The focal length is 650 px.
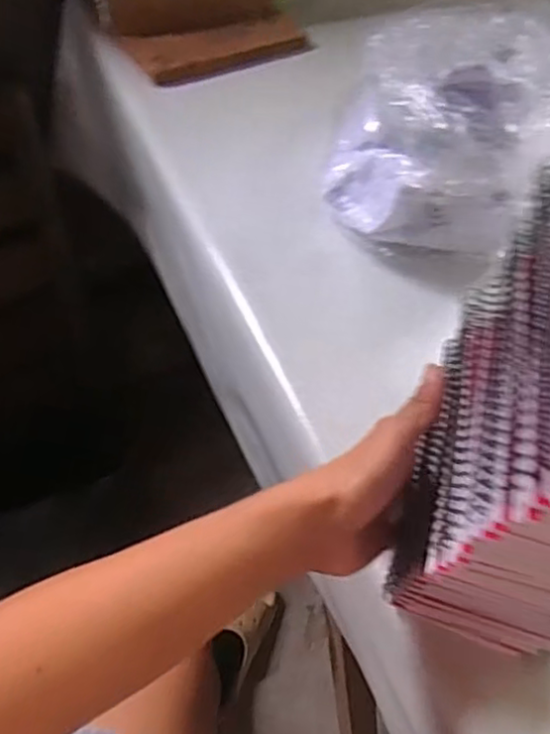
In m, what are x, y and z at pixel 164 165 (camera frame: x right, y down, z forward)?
(-0.109, -0.198, 0.641)

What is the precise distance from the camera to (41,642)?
0.270 m

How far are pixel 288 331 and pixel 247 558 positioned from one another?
0.801ft

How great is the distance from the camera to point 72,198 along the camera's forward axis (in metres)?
1.017

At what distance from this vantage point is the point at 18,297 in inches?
41.64

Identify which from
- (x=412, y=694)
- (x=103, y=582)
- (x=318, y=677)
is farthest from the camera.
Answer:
(x=318, y=677)

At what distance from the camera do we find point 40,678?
10.24 inches

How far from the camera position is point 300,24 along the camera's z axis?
2.582ft

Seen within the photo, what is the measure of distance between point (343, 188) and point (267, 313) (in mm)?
136

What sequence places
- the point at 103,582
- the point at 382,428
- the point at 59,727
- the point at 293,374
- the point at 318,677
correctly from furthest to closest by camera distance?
the point at 318,677 → the point at 293,374 → the point at 382,428 → the point at 103,582 → the point at 59,727

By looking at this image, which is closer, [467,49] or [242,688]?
[467,49]

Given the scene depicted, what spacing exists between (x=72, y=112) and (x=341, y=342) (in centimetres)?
63.0

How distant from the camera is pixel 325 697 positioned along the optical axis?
3.342 ft

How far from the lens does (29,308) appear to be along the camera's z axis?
1.065 metres

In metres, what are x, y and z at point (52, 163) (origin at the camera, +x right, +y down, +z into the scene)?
(-0.337, -0.308, 0.983)

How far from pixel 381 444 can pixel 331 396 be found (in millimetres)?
158

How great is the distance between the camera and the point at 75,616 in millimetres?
279

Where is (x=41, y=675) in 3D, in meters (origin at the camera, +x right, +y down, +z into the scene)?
(-0.094, 0.124, 0.261)

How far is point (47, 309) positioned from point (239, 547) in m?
0.867

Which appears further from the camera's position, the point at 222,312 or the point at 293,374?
the point at 222,312

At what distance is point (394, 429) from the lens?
34.1cm

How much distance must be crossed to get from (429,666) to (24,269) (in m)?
0.887
